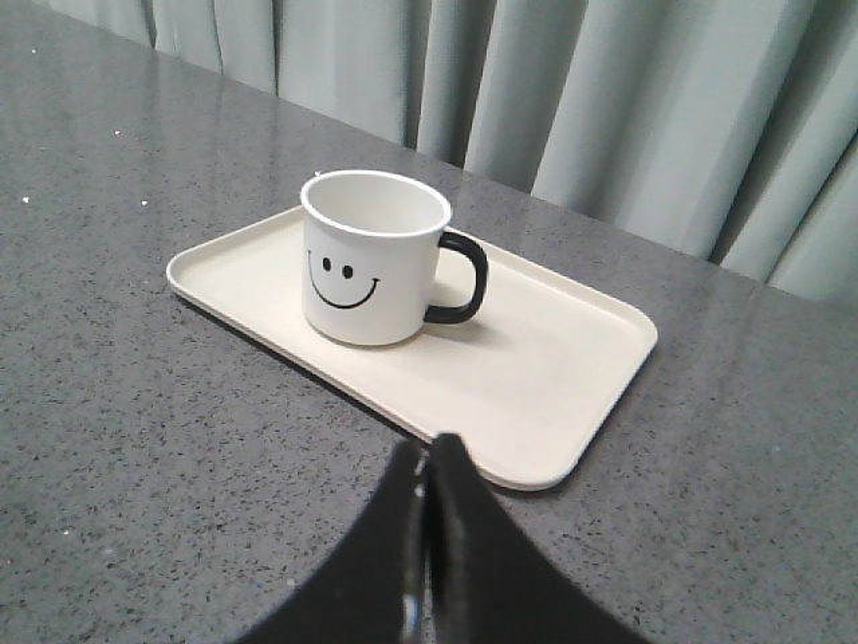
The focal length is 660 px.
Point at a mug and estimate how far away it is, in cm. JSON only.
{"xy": [377, 235], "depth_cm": 37.1}
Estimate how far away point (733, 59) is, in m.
0.54
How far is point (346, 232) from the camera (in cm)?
37.3
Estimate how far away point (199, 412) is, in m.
0.36
